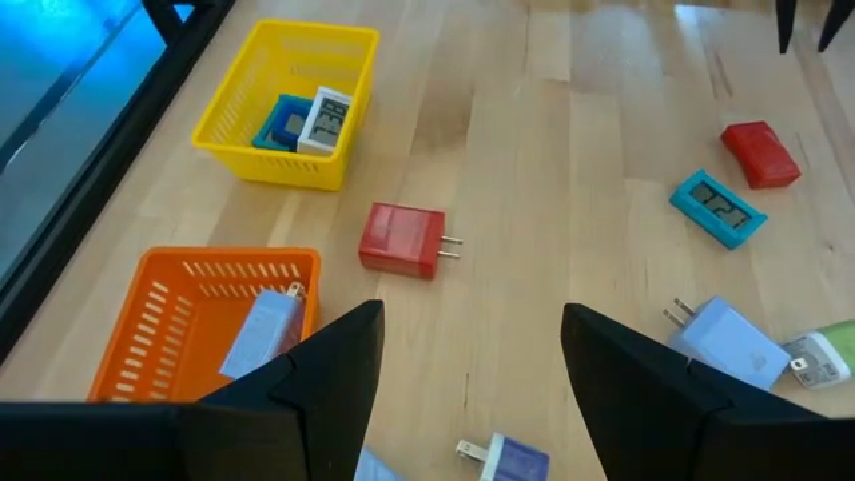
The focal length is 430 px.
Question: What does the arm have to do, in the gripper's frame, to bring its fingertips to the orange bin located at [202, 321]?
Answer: left: 17.3 cm, then down: 10.0 cm, then forward: 17.1 cm

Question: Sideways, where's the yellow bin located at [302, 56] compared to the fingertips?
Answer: left: 13.4 cm

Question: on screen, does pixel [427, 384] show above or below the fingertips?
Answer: below

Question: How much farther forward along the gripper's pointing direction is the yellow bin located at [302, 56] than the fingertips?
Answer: about 34.7 cm

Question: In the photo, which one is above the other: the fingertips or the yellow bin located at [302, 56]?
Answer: the yellow bin located at [302, 56]

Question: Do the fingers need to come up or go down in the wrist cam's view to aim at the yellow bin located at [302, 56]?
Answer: up

